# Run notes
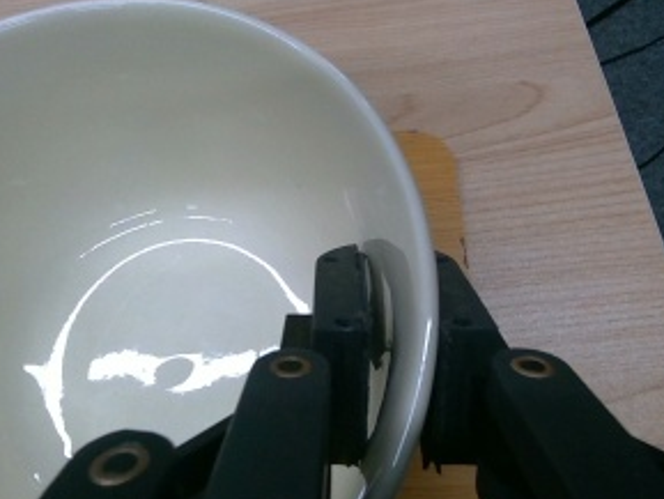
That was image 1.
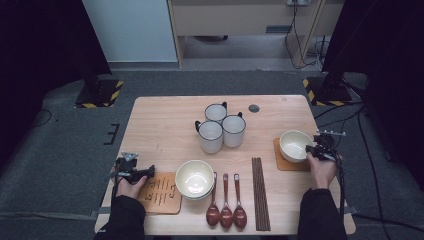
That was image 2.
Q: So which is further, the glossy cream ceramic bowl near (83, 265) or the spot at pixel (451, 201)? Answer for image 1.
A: The spot at pixel (451, 201)
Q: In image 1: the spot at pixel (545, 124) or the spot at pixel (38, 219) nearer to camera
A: The spot at pixel (38, 219)
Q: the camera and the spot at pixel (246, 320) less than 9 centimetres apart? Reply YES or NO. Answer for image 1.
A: NO
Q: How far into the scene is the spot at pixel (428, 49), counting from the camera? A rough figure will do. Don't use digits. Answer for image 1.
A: Seventeen centimetres
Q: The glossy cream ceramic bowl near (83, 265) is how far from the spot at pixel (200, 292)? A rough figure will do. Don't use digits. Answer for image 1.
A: Three centimetres
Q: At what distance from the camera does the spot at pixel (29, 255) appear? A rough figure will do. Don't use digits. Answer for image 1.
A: Eleven centimetres
